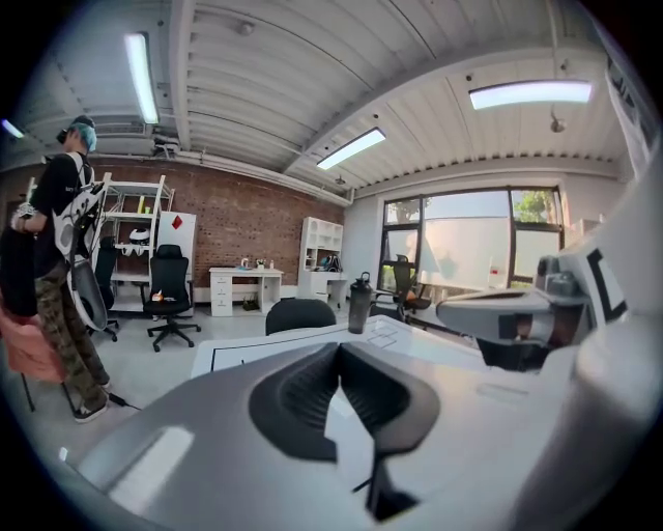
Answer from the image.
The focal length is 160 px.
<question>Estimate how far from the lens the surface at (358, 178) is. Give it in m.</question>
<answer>3.250 metres</answer>
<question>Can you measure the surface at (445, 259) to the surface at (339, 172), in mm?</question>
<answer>2780 millimetres</answer>
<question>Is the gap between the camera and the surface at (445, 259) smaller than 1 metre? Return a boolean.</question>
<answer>False</answer>
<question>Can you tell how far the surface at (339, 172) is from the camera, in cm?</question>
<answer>305.5 centimetres</answer>
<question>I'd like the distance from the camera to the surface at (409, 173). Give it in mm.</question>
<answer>2715 millimetres</answer>
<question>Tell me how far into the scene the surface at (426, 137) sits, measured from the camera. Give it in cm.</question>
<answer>166.4 centimetres</answer>
